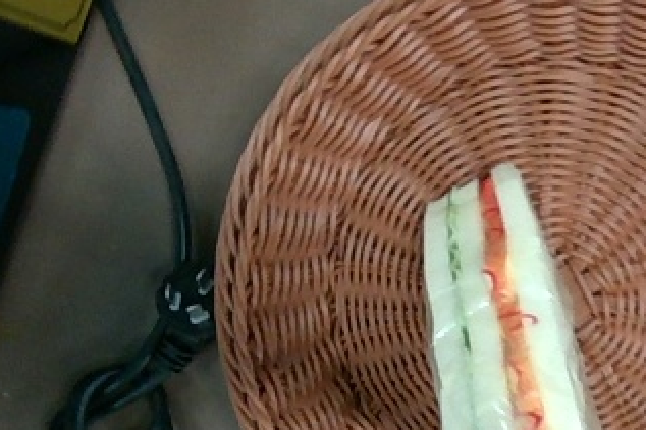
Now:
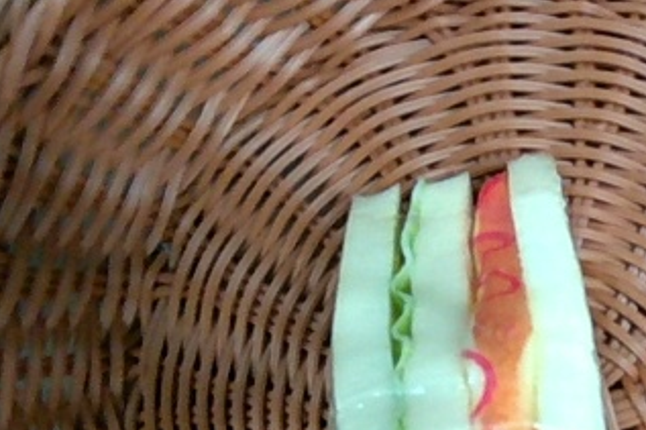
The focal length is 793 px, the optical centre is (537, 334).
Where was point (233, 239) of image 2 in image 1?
[370, 235]
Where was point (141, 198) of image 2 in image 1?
[321, 224]
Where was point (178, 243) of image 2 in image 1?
[342, 243]
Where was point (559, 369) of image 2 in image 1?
[543, 267]
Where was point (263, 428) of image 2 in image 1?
[406, 331]
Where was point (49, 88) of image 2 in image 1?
[278, 183]
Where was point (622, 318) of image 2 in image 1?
[581, 234]
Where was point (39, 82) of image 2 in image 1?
[274, 182]
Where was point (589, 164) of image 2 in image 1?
[547, 156]
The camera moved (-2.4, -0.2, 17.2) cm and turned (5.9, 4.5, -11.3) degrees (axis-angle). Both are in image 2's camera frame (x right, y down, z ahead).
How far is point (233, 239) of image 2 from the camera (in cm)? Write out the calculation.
Match in image 1: (370, 235)
Lens distortion: small
Without the rotation = (370, 235) rotated by (-5.9, -4.5, 11.3) degrees = (321, 278)
Disparity in x = 321 - 233 = 88 px
Pixels from centre = 321 - 537 = -216 px
Depth = (focal length · move right - pixels from centre · move ahead) / disparity = (793 · (-2.4) - (-216) · 17.2) / 88 = (-1903.2 - (-3715.2)) / 88 = 1812 / 88 = 20.6 cm
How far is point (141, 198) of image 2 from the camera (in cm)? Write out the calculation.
Match in image 1: (321, 224)
Lens distortion: small
Without the rotation = (321, 224) rotated by (-5.9, -4.5, 11.3) degrees = (274, 258)
Disparity in x = 274 - 141 = 133 px
Pixels from centre = 274 - 537 = -263 px
Depth = (focal length · move right - pixels from centre · move ahead) / disparity = (793 · (-2.4) - (-263) · 17.2) / 133 = (-1903.2 - (-4523.6)) / 133 = 2620.4 / 133 = 19.7 cm
